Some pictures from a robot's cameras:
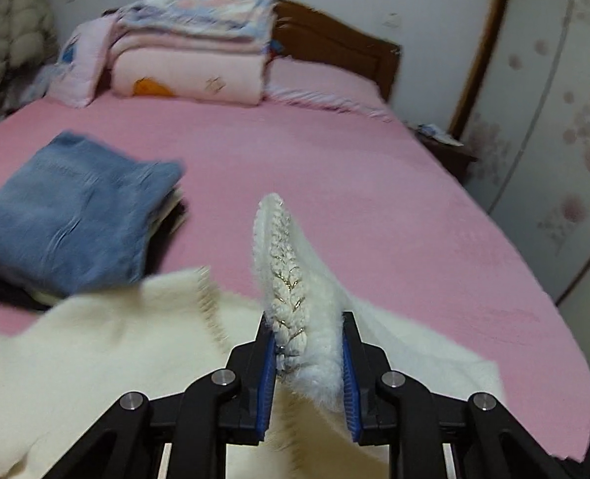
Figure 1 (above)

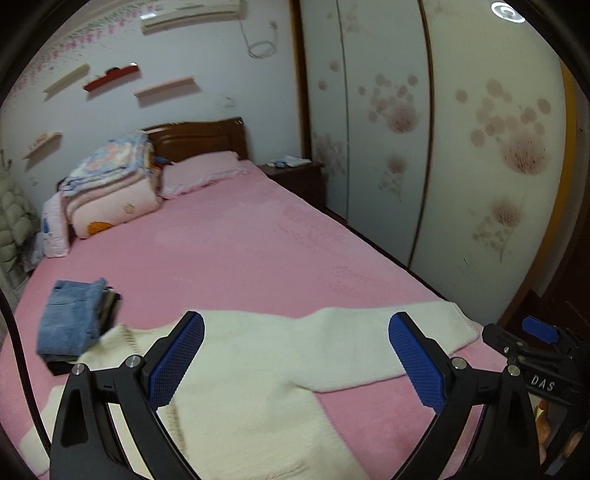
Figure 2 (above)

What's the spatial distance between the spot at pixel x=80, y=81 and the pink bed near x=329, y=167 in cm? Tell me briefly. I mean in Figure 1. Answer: Looks like 102.9 cm.
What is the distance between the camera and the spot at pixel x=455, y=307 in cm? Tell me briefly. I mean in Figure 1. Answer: Estimated at 45.0 cm.
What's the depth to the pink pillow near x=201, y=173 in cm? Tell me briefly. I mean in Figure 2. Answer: Depth: 140.5 cm.
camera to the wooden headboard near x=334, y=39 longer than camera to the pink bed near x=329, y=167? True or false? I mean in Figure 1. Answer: true
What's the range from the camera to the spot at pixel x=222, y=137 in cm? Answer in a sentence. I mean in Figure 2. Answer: The depth is 159.7 cm.
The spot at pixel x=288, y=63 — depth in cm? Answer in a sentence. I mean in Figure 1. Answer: The camera is 138.8 cm from the spot at pixel x=288, y=63.
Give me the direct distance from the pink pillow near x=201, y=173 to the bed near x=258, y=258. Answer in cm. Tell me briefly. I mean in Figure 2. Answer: Roughly 104.4 cm in a straight line.
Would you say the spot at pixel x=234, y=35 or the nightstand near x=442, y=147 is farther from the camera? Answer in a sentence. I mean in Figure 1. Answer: The nightstand near x=442, y=147 is further.
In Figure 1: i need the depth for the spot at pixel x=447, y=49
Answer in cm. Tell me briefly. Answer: About 148.8 cm from the camera.
